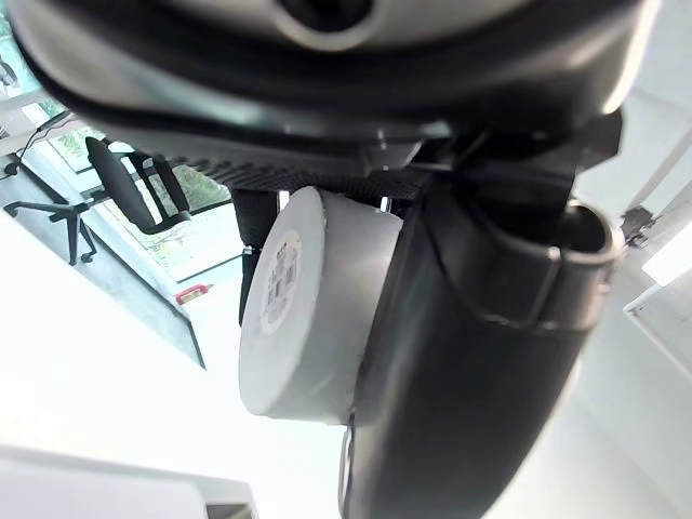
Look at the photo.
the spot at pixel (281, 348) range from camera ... 8.7 centimetres
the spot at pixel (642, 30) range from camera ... 4.1 centimetres
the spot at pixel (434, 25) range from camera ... 4.1 centimetres
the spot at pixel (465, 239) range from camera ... 4.9 centimetres
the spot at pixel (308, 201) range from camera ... 9.6 centimetres
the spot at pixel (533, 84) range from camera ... 4.3 centimetres
